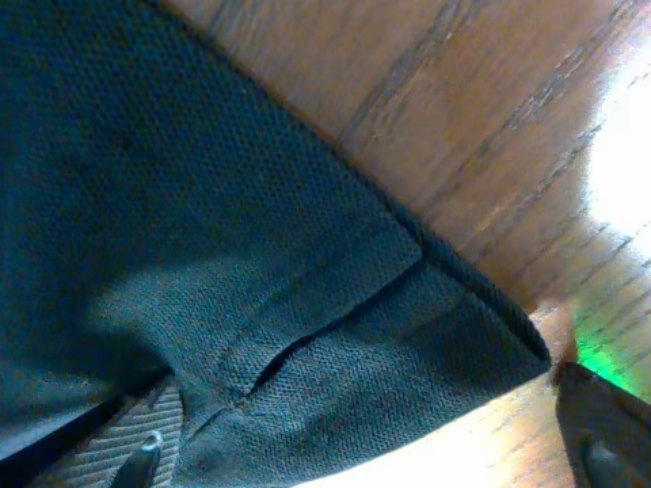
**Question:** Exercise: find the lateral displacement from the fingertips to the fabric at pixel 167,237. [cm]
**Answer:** Left: 3.0 centimetres

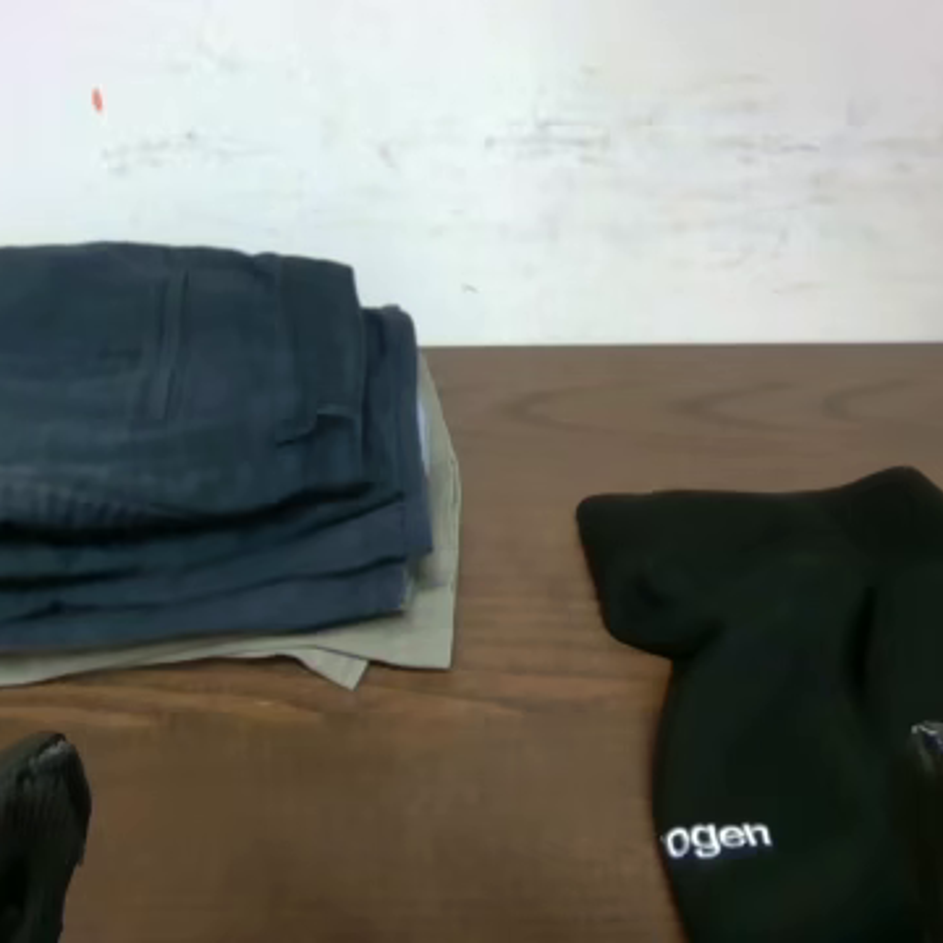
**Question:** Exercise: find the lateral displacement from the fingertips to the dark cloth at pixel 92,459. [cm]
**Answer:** Left: 15.5 centimetres

